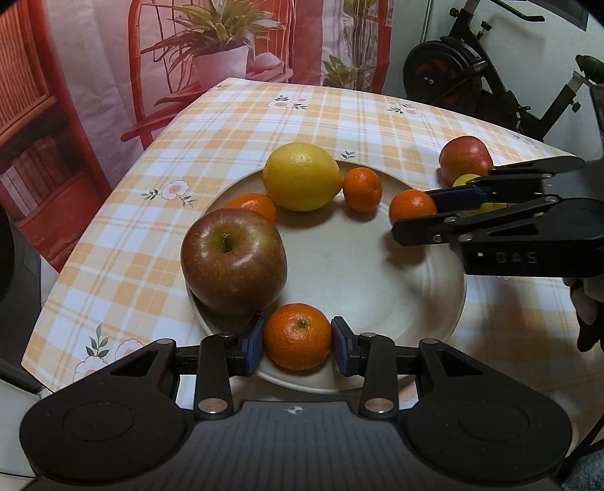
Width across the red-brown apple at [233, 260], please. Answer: Approx. 5.8 centimetres
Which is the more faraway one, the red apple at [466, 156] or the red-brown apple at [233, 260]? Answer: The red apple
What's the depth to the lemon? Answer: Approx. 20.0 centimetres
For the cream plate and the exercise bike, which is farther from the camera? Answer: The exercise bike
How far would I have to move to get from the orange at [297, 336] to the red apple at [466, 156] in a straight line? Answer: Approx. 23.6 centimetres
